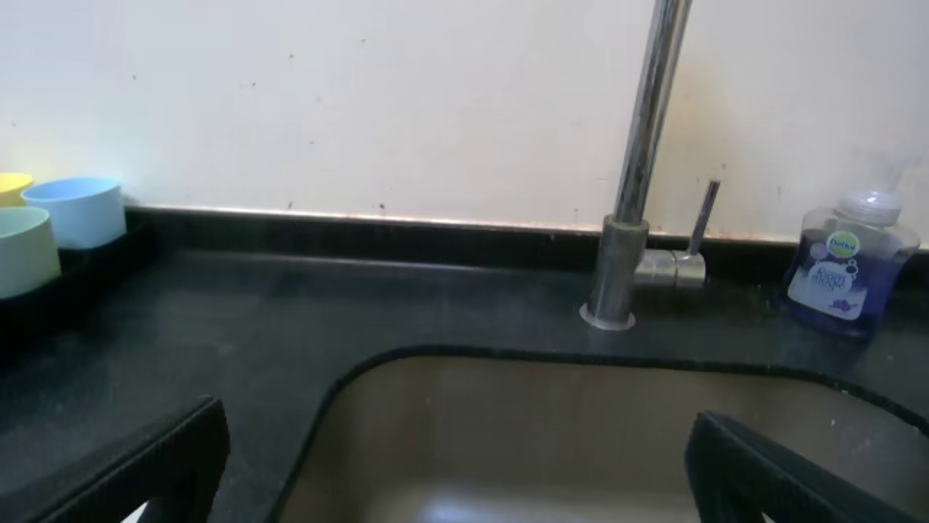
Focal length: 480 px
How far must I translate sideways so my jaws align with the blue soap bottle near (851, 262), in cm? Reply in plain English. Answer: Lining my fingers up with the blue soap bottle near (851, 262) takes a sideways move of 30.0 centimetres to the right.
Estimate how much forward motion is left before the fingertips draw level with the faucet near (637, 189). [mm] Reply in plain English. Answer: The forward distance from the fingertips along the approach axis to the faucet near (637, 189) is 277 millimetres.
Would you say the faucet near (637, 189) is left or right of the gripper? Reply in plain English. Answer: To center on the faucet near (637, 189), the arm must translate right.
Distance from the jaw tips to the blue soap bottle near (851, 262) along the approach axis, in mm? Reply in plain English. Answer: Measured along the approach axis, the fingertips are short of the blue soap bottle near (851, 262) by 275 millimetres.
